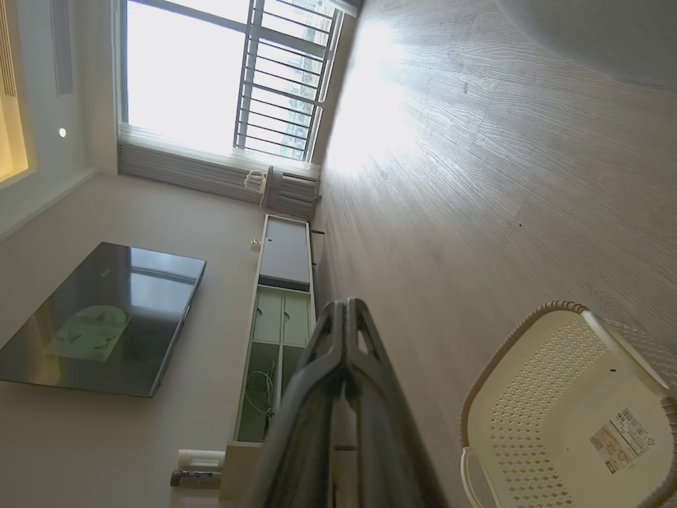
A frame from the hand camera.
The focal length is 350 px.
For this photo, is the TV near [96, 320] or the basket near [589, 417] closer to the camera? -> The basket.
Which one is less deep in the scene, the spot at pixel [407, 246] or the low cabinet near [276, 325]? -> The spot at pixel [407, 246].
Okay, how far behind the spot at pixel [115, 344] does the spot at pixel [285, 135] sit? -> Around 1.93 m.
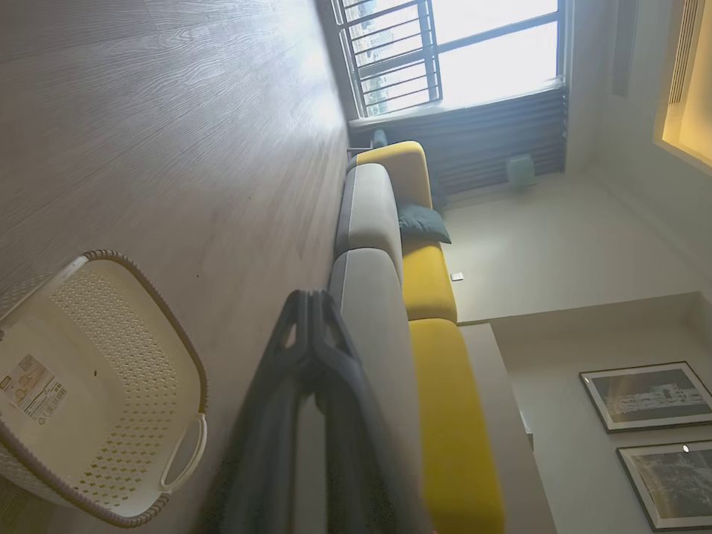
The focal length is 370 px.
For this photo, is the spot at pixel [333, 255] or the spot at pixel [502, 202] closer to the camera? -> The spot at pixel [333, 255].
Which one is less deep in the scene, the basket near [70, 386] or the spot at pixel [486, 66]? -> The basket near [70, 386].
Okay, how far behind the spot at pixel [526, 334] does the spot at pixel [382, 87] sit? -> Around 1.02 m.
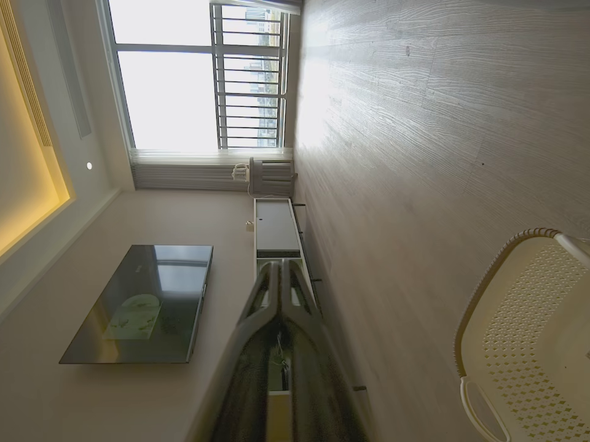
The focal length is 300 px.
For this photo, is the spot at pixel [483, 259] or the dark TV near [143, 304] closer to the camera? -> The spot at pixel [483, 259].
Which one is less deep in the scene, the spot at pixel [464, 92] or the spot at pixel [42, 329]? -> The spot at pixel [464, 92].
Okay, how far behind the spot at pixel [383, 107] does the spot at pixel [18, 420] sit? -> Around 0.18 m.
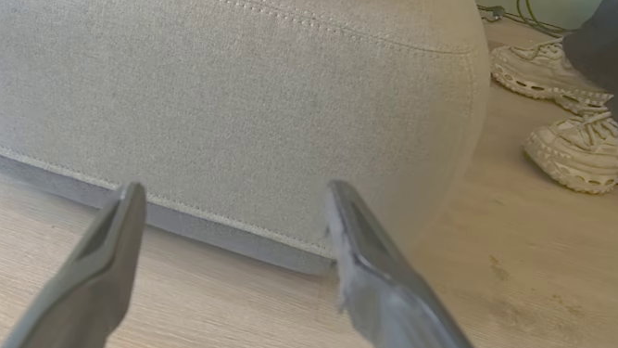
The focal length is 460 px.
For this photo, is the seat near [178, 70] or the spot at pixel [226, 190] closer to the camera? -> The seat near [178, 70].
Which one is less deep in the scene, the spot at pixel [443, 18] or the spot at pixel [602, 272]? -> The spot at pixel [443, 18].
